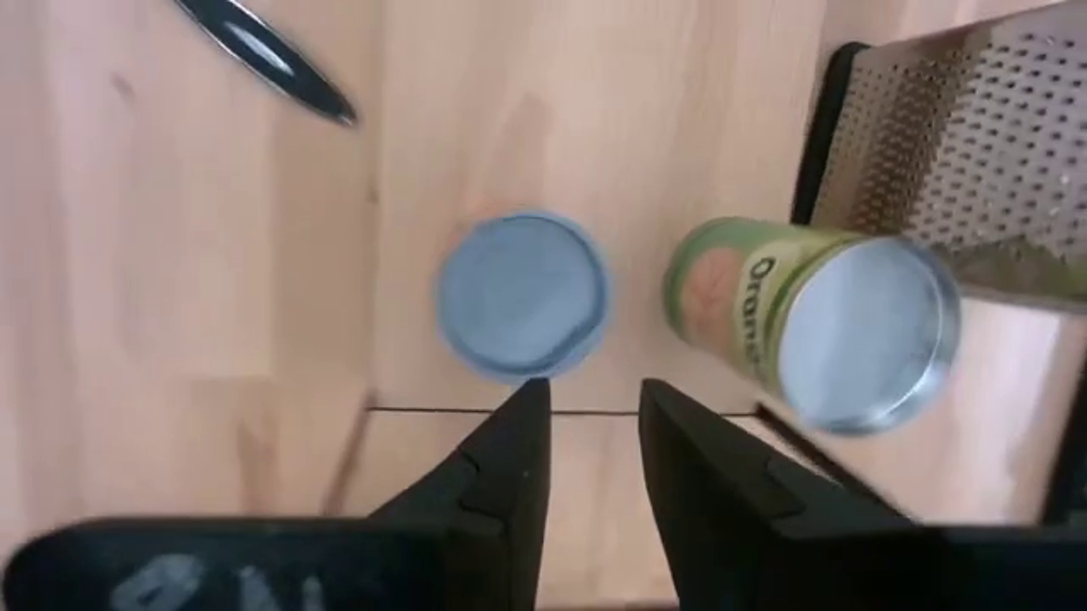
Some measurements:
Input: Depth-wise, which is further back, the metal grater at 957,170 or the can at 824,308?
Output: the metal grater
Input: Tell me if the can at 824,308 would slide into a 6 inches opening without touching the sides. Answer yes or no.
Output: yes
